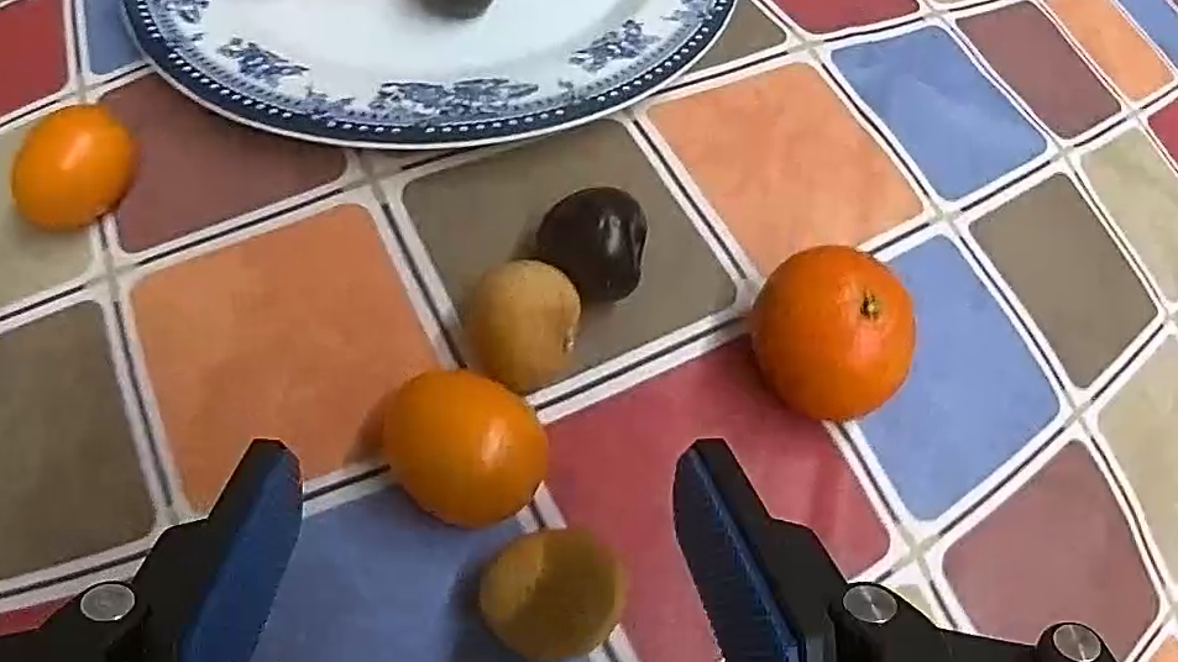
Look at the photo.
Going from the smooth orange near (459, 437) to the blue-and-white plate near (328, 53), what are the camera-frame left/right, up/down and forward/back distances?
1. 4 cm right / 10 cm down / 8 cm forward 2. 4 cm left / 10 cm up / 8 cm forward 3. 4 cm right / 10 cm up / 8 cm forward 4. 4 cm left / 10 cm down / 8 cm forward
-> 2
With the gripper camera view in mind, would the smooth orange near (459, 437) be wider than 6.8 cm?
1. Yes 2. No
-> 2
